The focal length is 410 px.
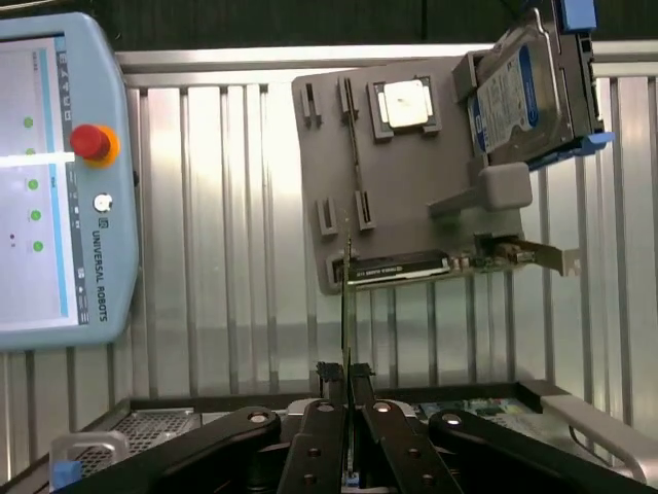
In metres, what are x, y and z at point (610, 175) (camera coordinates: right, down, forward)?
(0.292, -0.079, 0.415)

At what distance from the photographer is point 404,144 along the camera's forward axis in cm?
39.4

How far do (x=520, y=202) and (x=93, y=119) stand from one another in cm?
35.6

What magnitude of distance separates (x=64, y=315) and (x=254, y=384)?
185mm

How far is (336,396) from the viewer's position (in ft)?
0.40

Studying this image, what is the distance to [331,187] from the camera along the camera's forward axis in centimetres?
39.1

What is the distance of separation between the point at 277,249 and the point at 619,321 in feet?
1.18

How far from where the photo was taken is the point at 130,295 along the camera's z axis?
0.36 meters

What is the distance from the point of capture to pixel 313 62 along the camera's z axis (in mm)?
402

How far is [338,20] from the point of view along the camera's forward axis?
1245 millimetres

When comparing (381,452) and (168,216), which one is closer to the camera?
(381,452)

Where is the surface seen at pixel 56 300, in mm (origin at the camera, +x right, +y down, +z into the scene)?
(-246, 44, 362)

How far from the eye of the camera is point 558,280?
41.2 centimetres

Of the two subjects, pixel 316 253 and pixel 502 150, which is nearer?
pixel 502 150

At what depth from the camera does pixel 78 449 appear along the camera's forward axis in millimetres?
265

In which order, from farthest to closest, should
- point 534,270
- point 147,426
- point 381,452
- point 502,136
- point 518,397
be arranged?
1. point 534,270
2. point 518,397
3. point 147,426
4. point 502,136
5. point 381,452

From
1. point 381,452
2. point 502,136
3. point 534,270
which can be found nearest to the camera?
point 381,452

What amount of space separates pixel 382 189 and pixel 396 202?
1.8 centimetres

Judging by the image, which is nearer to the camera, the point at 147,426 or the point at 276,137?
the point at 147,426

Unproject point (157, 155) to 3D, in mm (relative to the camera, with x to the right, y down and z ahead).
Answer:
(-168, -95, 398)

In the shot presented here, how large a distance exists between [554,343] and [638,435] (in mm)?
147

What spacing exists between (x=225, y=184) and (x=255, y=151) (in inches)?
1.73

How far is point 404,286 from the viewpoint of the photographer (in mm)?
408
